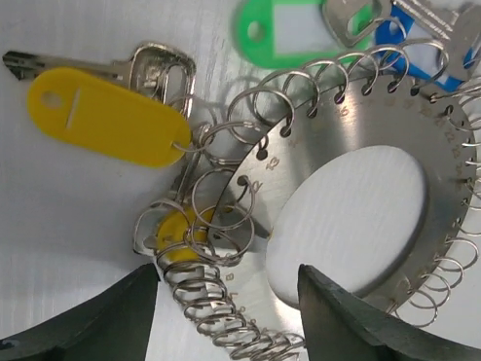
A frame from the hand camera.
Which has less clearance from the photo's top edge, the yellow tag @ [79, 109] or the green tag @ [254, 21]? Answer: The green tag
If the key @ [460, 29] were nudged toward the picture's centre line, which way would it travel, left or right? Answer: Left
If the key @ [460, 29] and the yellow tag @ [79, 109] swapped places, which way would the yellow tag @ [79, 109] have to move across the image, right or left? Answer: Right
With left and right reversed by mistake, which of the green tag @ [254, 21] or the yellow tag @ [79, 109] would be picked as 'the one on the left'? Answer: The green tag
